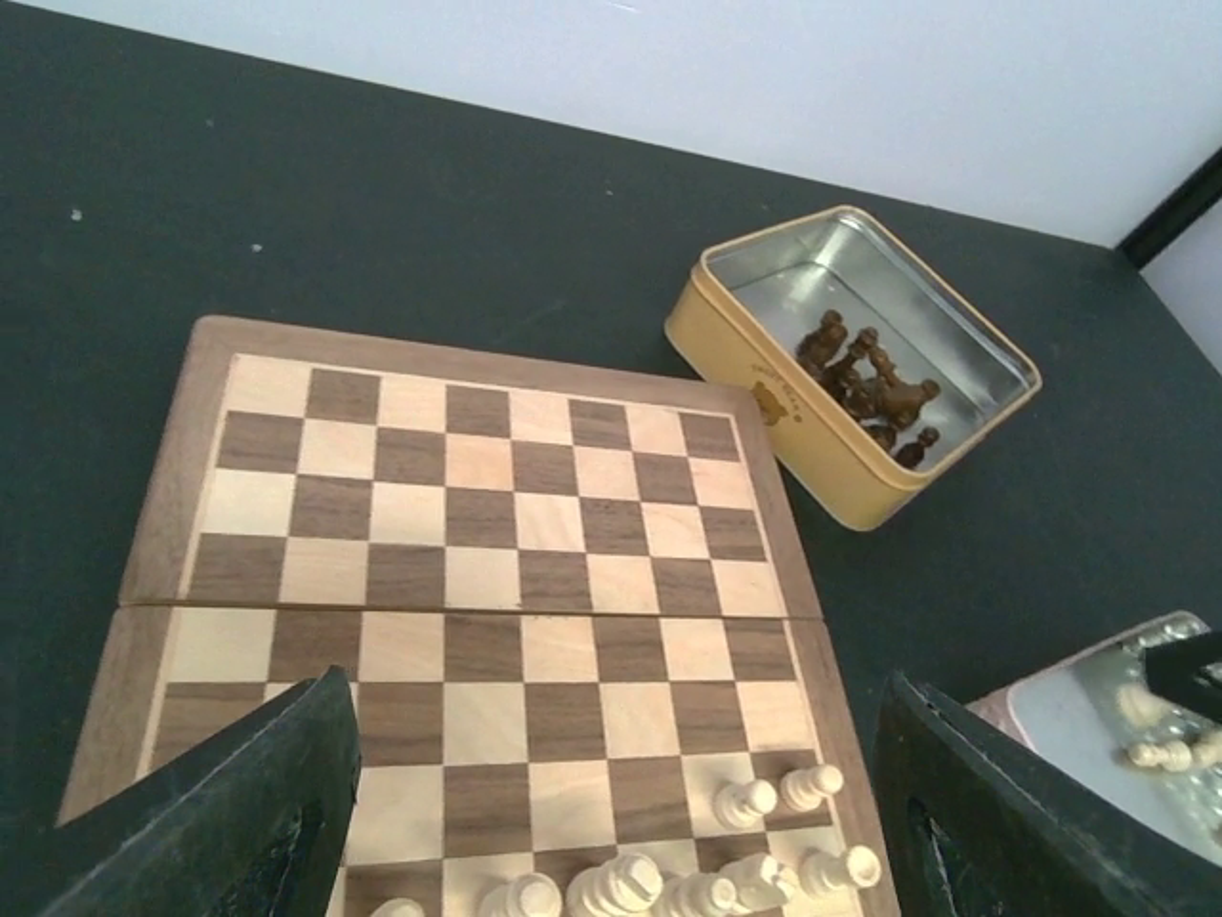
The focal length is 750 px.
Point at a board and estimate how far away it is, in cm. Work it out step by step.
Location: (545, 562)
Endpoints: (122, 594), (840, 692)
Apparent size = √((840 - 122)² + (692 - 594)²) = 725 px
Actual size ≈ 28.8 cm
Distance = focal length · actual size / apparent size = 750 · 28.8 / 725 = 29.8 cm
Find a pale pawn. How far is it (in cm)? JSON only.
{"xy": [739, 803], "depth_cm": 27.5}
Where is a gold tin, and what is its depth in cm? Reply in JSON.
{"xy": [760, 287], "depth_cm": 52.6}
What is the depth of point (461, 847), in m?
0.25
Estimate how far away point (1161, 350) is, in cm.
69.3
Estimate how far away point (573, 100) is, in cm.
59.8
